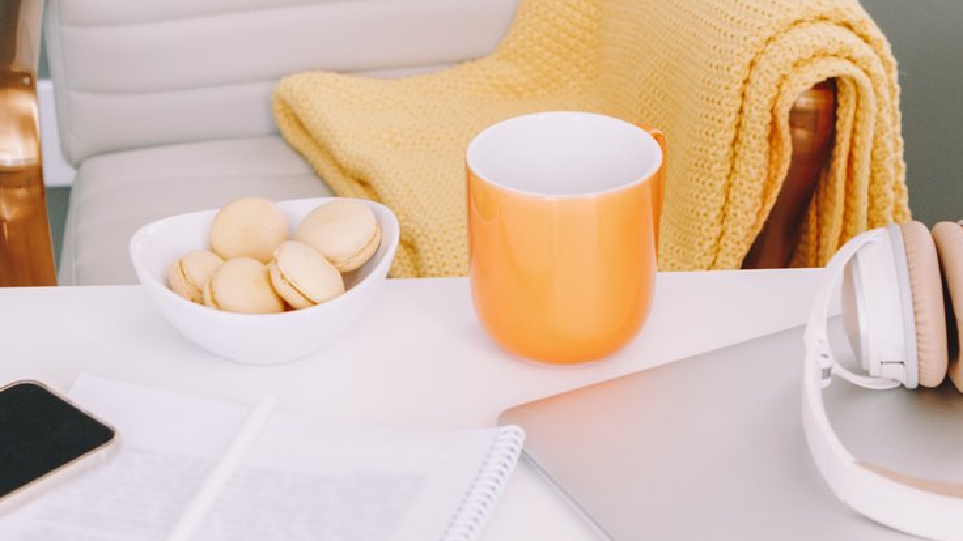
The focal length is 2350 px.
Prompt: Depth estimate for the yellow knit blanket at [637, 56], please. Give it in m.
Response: It's roughly 1.588 meters from the lens.

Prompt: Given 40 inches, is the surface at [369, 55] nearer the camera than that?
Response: No

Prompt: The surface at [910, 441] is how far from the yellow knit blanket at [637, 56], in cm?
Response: They're about 66.3 centimeters apart.

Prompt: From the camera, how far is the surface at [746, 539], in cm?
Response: 92.2 centimeters or so.

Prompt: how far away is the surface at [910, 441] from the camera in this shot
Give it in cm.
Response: About 94.9 centimeters.

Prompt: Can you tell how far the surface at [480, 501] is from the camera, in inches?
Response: Close to 37.6 inches.

